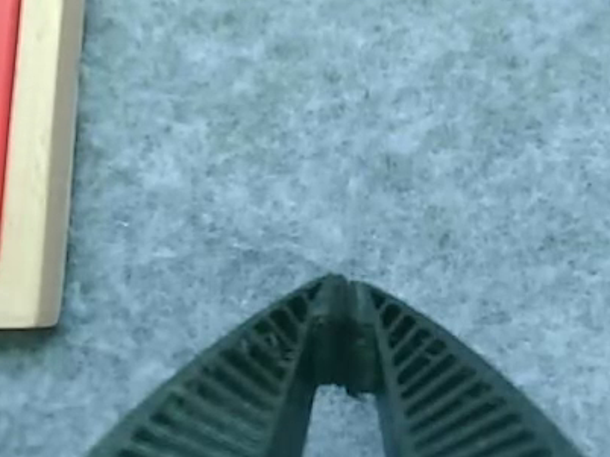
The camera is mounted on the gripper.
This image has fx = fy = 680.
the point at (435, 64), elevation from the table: 0.0 cm.
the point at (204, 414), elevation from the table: 4.9 cm.
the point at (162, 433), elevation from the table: 5.3 cm.
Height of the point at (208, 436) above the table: 5.2 cm.
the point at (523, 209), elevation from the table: 0.0 cm.
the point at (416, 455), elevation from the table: 5.2 cm.
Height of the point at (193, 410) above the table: 4.8 cm.
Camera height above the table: 14.2 cm.
